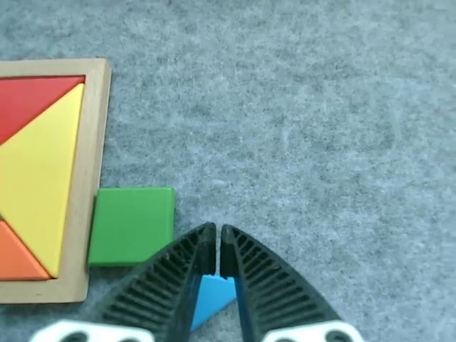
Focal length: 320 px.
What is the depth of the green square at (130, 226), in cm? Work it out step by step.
Actual span ≈ 3.6 cm
Edge pixels: (92, 226), (174, 226)
Span in the image = 174 - 92 = 82 px
Depth = focal length · actual span / span in the image = 320 · 3.6 / 82 = 14.0 cm
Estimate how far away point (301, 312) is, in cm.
8.3
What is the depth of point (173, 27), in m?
0.187
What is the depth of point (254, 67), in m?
0.179
